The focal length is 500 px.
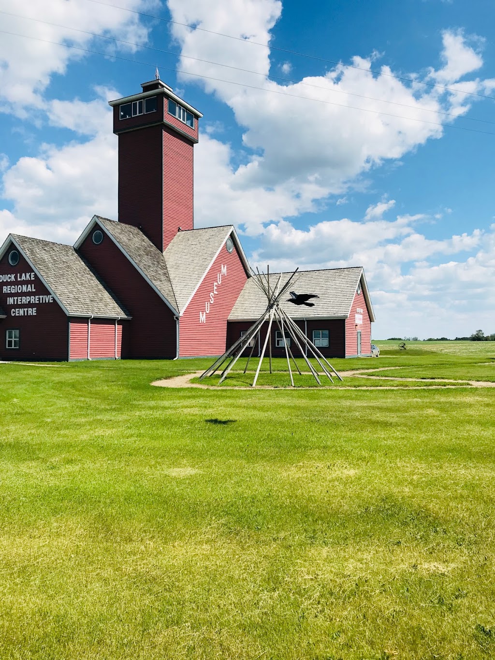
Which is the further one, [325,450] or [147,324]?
[147,324]

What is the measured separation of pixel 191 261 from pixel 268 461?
3045cm

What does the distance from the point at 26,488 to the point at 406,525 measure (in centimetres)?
509

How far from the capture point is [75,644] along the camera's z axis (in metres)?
3.68

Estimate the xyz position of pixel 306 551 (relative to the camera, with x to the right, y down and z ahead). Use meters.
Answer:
(0.59, 2.22, 5.00)

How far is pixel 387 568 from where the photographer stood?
470cm

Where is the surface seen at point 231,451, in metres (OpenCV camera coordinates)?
(-0.29, 2.17, 8.96)

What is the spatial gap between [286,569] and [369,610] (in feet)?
2.87

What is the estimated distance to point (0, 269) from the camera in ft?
112

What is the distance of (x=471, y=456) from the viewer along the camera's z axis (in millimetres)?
8508

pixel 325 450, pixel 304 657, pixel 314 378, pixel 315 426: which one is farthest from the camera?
pixel 314 378

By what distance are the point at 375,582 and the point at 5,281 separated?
3475 cm

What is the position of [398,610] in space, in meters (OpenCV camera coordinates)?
(1.22, 2.26, 4.03)

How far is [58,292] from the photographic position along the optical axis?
31.2 meters

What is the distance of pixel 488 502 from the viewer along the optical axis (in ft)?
20.8

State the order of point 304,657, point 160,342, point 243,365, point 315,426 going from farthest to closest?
1. point 160,342
2. point 243,365
3. point 315,426
4. point 304,657

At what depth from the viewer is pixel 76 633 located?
12.5 ft

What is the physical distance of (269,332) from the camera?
2136 centimetres

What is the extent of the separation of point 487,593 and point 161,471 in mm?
4896

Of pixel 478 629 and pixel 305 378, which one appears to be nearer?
pixel 478 629

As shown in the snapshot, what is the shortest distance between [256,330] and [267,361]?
1054cm

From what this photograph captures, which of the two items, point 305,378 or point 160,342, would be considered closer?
point 305,378

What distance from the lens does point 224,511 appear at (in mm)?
6074
